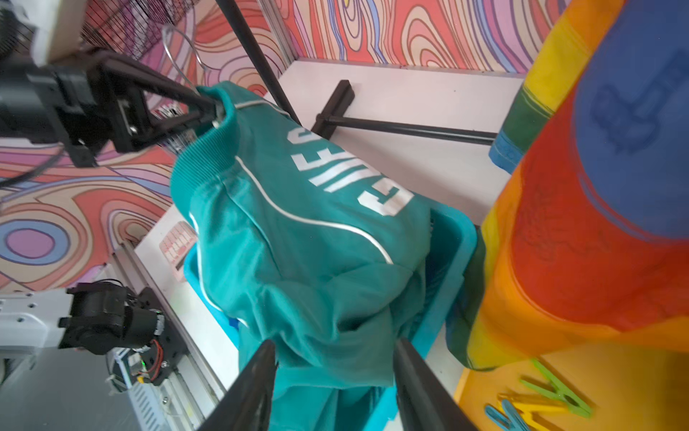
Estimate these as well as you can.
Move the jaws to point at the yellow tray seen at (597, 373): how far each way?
right by 0.271 meters; down by 0.159 meters
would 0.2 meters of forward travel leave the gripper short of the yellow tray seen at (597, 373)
no
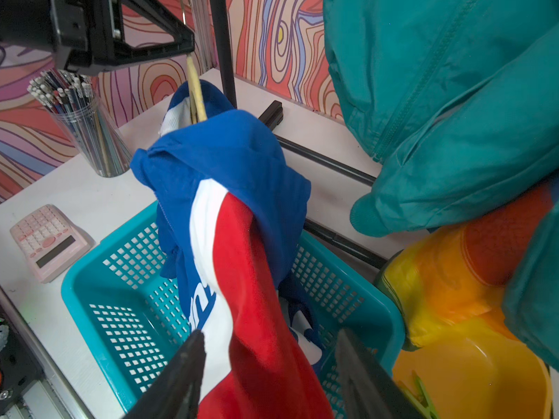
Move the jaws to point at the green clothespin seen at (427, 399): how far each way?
right by 0.206 meters; down by 0.258 meters
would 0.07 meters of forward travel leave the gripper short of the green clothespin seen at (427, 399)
yes
